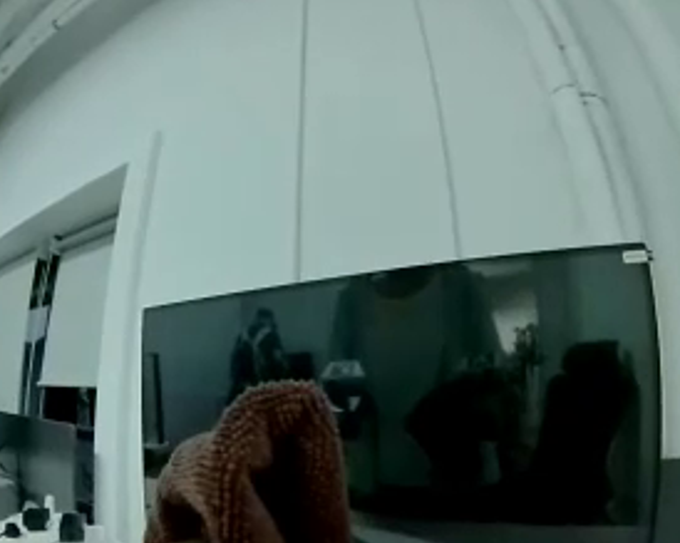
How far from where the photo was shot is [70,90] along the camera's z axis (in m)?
1.563

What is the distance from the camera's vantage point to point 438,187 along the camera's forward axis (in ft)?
2.271

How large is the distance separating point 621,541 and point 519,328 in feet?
0.710

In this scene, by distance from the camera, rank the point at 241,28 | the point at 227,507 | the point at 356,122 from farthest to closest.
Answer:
the point at 241,28 → the point at 356,122 → the point at 227,507

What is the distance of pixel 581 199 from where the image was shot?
0.500 metres

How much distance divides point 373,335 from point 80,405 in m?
1.406

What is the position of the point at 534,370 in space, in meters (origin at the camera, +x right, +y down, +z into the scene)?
(0.175, 0.083, 0.308)

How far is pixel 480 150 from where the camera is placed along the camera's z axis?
0.687m

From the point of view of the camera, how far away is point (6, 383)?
51.59 inches

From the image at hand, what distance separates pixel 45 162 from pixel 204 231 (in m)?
1.204

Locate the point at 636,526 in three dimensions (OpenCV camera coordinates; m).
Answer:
(0.267, 0.208, 0.235)

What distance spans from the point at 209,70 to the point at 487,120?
2.776 feet

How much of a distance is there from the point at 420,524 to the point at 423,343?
6.96 inches

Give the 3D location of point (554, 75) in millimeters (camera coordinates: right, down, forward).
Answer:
(357, -336, 573)

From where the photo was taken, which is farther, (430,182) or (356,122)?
(356,122)

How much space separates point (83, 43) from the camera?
1.746m

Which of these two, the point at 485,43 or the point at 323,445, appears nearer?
the point at 323,445

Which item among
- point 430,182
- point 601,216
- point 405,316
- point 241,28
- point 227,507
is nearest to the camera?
point 227,507

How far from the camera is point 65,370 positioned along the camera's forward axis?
3.884 ft

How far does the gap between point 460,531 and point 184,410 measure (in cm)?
35.9

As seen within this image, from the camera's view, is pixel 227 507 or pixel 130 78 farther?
pixel 130 78

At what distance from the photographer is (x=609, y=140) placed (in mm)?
525

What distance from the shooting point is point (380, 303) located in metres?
0.378
